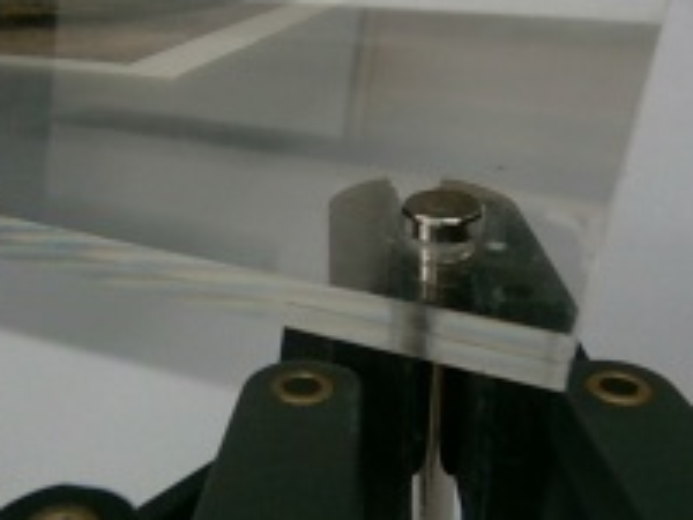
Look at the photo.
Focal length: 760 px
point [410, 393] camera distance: 3.2 inches
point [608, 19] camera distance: 9.6 inches
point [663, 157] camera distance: 7.9 inches
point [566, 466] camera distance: 2.8 inches
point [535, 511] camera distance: 3.1 inches
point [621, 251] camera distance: 7.2 inches
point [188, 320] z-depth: 7.5 inches
